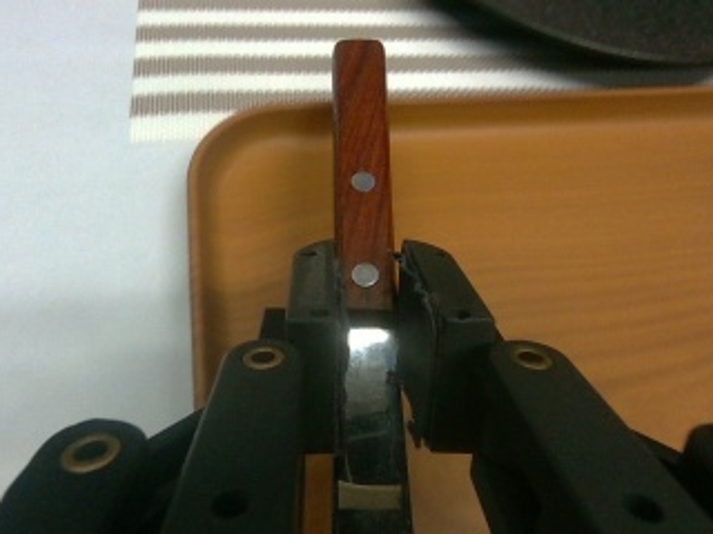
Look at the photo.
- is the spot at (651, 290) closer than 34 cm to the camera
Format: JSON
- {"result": true}
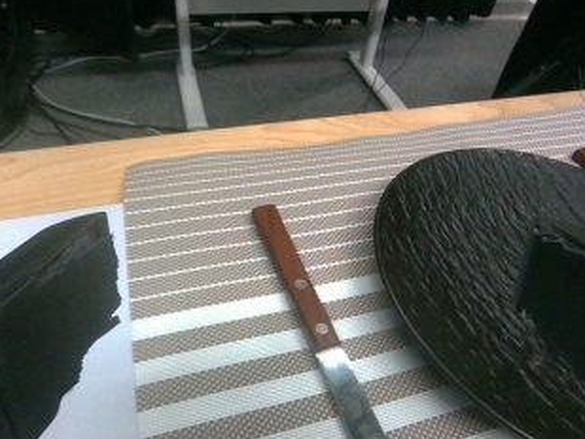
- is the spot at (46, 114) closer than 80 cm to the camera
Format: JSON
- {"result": false}
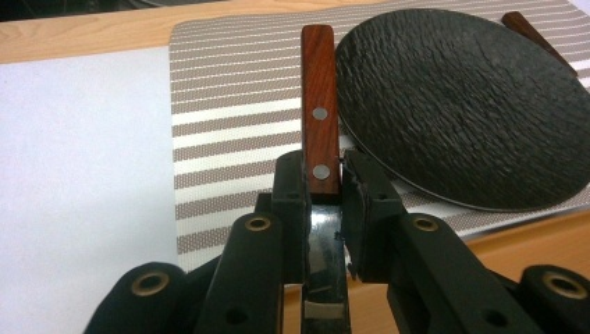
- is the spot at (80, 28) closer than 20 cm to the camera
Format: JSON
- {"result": false}
